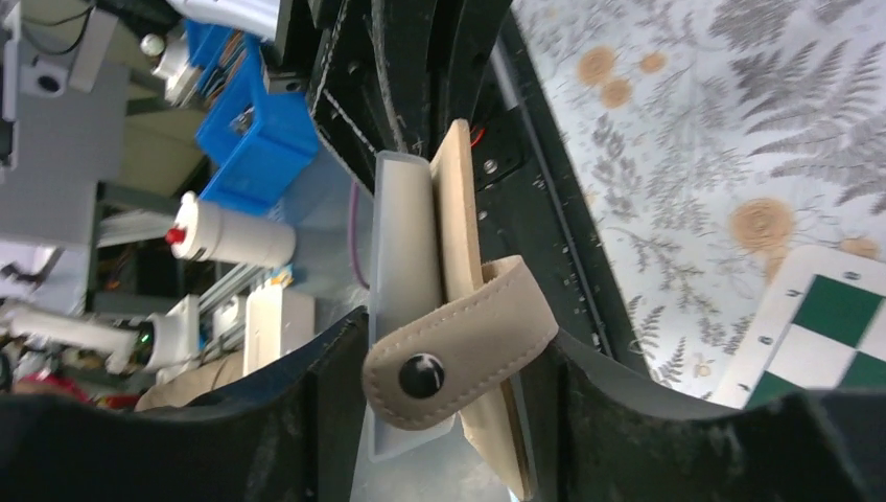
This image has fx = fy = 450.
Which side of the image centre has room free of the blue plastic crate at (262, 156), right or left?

right

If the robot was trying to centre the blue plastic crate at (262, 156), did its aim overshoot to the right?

yes

